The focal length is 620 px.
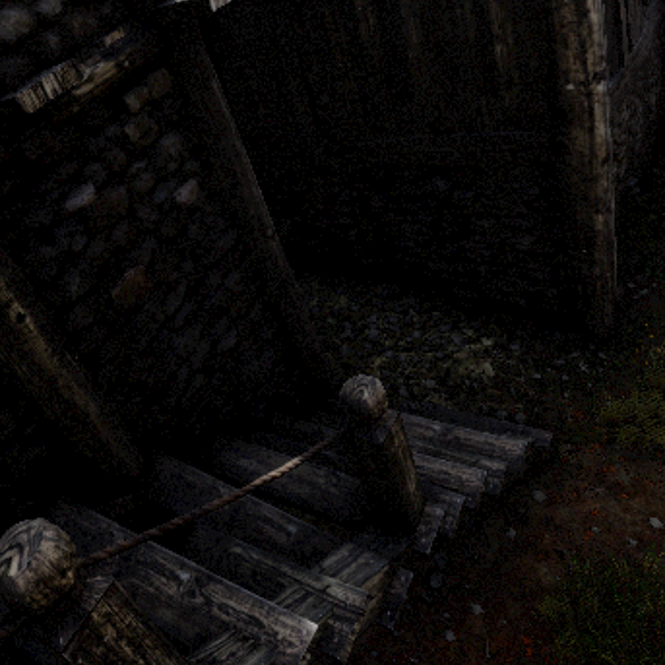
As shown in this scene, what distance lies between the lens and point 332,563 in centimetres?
393

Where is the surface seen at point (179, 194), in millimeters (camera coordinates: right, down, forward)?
(-1267, -1116, 4899)

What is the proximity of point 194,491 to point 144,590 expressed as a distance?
128 centimetres

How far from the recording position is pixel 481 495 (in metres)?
5.31

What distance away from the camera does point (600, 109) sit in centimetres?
653

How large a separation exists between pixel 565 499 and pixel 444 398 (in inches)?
67.8

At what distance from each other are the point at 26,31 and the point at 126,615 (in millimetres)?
3561

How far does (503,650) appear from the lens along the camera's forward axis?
18.6ft

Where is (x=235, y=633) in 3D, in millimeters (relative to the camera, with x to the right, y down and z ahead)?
(-518, 1542, 3180)

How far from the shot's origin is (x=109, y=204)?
4414 mm

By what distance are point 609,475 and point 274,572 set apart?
4.32m

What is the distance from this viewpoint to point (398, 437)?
158 inches

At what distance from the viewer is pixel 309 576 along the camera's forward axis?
145 inches

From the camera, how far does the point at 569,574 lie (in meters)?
6.05

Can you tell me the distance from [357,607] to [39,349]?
2.52 m

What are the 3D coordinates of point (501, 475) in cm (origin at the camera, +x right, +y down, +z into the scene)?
(146, 128, 576)

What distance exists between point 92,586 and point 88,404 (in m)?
2.39

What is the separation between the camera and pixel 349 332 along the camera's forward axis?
859 centimetres
